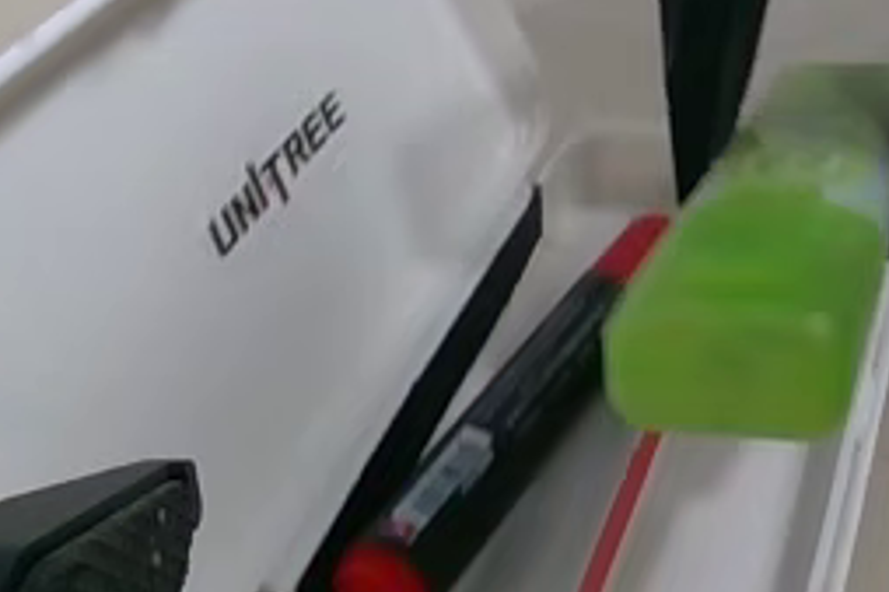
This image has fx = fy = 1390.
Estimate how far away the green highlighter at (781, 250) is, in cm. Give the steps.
Real size ≈ 2.8 cm
Edge pixels: (672, 222), (882, 276)
Apparent size = √((882 − 672)² + (276 − 222)²) = 217 px
Distance = focal length × real size ÷ apparent size = 1390 × 2.8 ÷ 217 = 17.9 cm
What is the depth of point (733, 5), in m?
0.208
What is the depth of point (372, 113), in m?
0.281
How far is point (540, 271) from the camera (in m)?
0.307
